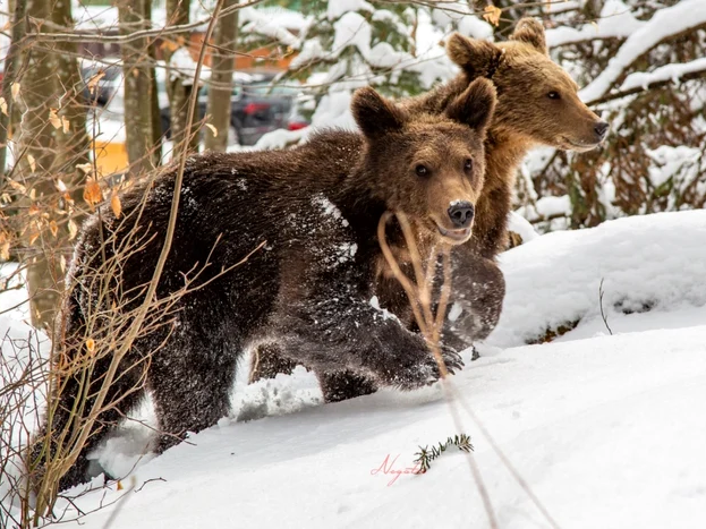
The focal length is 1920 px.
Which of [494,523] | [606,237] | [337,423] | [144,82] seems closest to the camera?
[494,523]

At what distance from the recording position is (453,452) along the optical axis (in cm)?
674

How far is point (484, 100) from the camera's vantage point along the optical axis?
10.9 metres

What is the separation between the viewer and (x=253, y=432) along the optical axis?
10.2m

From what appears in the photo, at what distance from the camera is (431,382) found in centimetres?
1006

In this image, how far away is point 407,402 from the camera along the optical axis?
10.3 metres

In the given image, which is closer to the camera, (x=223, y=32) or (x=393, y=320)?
(x=393, y=320)

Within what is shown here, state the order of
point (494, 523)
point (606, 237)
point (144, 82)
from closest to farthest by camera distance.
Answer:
point (494, 523)
point (606, 237)
point (144, 82)

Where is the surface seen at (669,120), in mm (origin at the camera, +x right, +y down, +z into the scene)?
(3198, -1456, 19422)

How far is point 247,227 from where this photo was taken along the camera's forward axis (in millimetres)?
10714

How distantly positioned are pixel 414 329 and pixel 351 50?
9092 millimetres

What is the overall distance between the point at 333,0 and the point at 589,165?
3.36 m

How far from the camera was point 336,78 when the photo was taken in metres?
20.6

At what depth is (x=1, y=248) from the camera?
852 centimetres

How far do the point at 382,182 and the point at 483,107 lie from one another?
85 centimetres

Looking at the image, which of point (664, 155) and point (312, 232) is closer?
point (312, 232)

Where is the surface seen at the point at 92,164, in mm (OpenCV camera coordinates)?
(-1115, -426, 8224)

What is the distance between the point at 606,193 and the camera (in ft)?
65.7

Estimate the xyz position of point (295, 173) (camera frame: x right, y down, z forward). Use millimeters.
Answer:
(-331, -519, 11010)

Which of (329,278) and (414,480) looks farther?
(329,278)

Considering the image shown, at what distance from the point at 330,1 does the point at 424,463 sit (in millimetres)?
14593

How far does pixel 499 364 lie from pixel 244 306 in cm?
146

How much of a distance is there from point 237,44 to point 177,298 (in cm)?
1255
